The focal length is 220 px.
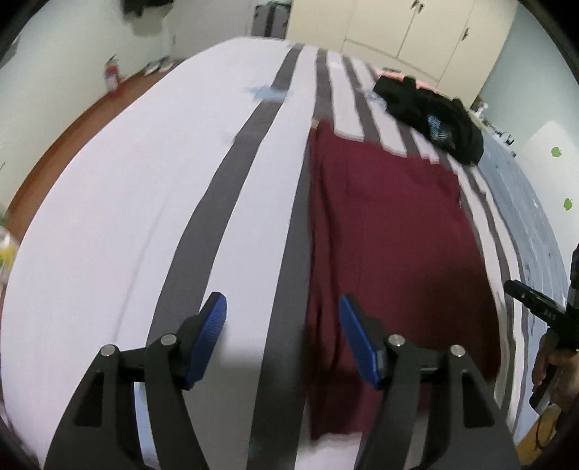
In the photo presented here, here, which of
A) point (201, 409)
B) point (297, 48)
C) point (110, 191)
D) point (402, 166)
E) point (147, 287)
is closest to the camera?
point (201, 409)

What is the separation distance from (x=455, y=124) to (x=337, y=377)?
564 mm

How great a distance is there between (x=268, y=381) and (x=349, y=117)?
452 mm

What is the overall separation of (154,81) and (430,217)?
2123mm

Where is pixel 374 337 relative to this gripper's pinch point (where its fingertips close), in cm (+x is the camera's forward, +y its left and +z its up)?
(-5.4, -3.6, -0.5)

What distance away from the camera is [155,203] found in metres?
0.222

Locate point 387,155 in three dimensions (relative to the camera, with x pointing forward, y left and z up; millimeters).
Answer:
(308, -163, 129)

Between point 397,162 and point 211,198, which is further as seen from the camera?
point 397,162

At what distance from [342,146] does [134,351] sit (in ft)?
1.045

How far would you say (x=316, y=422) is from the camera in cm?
13.7

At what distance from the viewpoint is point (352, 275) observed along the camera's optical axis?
19.8cm

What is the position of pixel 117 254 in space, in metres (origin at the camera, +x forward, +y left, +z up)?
(0.185, 0.174, -0.018)

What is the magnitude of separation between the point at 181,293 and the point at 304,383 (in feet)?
0.436

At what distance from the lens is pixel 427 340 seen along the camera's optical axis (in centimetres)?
17.8

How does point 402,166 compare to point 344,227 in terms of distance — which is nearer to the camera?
point 344,227

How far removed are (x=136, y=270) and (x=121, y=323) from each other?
0.055m

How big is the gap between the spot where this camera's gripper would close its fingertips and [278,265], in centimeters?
7.9

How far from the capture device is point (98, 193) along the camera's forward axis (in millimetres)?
216

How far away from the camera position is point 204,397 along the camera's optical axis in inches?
5.49

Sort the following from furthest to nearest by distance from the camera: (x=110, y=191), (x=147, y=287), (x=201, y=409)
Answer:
1. (x=110, y=191)
2. (x=147, y=287)
3. (x=201, y=409)

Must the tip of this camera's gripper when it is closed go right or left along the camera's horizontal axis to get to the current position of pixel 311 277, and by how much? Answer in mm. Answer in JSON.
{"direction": "right", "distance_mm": 26}

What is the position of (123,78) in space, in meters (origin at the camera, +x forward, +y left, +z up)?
(1.166, 1.385, 1.370)

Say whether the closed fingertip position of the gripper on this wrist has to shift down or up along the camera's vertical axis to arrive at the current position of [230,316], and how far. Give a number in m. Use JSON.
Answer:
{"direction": "down", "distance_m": 0.032}

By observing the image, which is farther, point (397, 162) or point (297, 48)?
point (297, 48)

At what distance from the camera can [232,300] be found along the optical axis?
18.6 cm

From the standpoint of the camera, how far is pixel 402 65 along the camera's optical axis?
42.58 inches

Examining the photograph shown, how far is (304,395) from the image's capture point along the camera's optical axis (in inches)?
6.01
